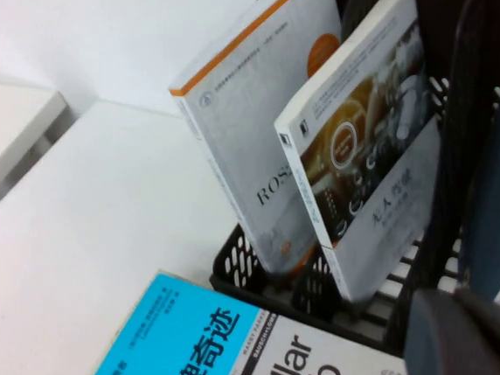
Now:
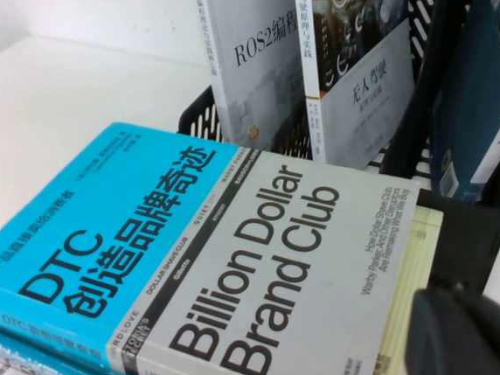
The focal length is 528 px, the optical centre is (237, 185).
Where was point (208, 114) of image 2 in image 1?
[241, 242]
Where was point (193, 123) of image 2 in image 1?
[227, 258]
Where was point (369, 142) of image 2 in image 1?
[398, 244]
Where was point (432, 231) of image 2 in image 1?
out of view
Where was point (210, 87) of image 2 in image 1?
[238, 225]
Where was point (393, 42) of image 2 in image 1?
[418, 147]
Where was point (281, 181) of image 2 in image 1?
[292, 356]
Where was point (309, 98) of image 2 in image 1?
[323, 246]
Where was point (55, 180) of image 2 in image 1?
[113, 348]
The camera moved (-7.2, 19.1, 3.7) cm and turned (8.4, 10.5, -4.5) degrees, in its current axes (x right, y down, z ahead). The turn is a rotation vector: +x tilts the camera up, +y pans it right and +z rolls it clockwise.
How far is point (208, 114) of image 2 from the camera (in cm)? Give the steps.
Match in image 1: (241, 242)
Lens distortion: small
With the camera's turn undone = (241, 242) rotated by (-8.4, -10.5, 4.5) degrees = (134, 320)
Disparity in y = 320 - 114 = 206 px
Pixels from centre = 320 - 185 = 135 px
Depth = (focal length * move down - pixels from centre * move ahead) / disparity = (528 * 19.1 - 135 * 3.7) / 206 = (10084.8 - 499.5) / 206 = 9585.3 / 206 = 46.5 cm
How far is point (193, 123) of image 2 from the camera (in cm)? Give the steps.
Match in image 1: (227, 258)
Lens distortion: small
With the camera's turn undone = (227, 258) rotated by (-8.4, -10.5, 4.5) degrees = (118, 337)
Disparity in y = 337 - 123 = 214 px
Pixels from centre = 337 - 185 = 152 px
Depth = (focal length * move down - pixels from centre * move ahead) / disparity = (528 * 19.1 - 152 * 3.7) / 214 = (10084.8 - 562.4) / 214 = 9522.4 / 214 = 44.5 cm
